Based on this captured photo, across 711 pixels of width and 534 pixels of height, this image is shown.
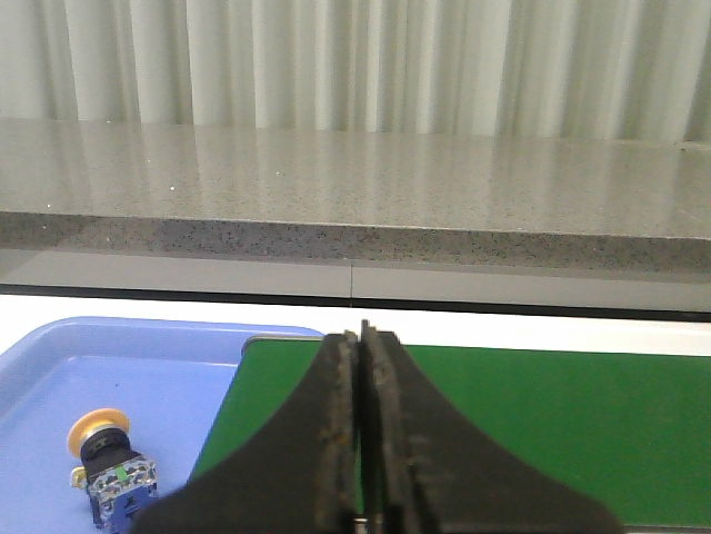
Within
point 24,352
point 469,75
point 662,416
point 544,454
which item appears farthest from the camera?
point 469,75

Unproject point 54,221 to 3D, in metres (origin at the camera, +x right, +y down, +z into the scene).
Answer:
(-0.314, -0.021, 0.572)

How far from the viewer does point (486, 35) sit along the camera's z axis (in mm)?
995

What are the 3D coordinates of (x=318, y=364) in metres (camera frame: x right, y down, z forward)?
(-0.007, 0.023, 0.101)

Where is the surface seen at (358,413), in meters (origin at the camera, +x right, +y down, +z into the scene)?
(0.000, 0.034, 0.107)

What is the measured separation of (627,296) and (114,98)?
0.991 metres

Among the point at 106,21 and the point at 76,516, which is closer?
the point at 76,516

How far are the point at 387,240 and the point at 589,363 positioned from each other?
0.241 meters

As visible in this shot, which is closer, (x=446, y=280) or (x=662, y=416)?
(x=662, y=416)

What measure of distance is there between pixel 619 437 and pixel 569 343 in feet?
0.735

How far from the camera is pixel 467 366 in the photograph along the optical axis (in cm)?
36.8

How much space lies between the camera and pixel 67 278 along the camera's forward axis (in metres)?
0.601

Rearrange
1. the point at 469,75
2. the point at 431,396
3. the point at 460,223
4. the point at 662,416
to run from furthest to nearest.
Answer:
the point at 469,75 > the point at 460,223 > the point at 662,416 > the point at 431,396

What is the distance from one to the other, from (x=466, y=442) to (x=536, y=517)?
0.057 ft

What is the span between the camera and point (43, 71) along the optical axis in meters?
1.060

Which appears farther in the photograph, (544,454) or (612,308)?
(612,308)

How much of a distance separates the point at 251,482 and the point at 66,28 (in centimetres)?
118.7

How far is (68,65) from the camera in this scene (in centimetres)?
105.8

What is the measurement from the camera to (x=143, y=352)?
1.587 feet

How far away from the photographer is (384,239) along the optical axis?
0.560m

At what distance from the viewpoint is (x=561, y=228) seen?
55.7 centimetres

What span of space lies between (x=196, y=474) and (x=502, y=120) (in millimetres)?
917

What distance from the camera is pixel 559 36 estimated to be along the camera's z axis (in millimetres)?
979
